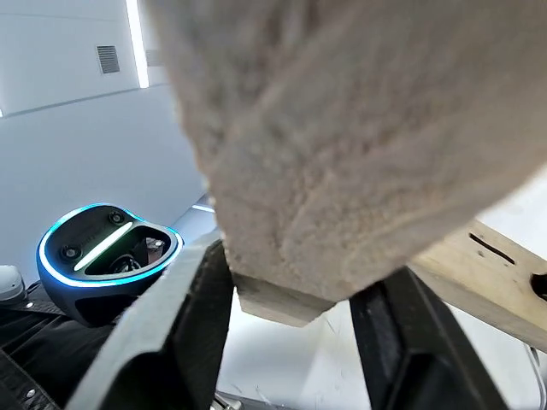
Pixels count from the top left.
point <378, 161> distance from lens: 4.4cm
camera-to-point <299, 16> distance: 3.5cm
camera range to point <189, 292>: 6.1cm
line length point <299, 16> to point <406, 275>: 6.0cm
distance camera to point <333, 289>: 6.9cm
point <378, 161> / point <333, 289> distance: 3.8cm
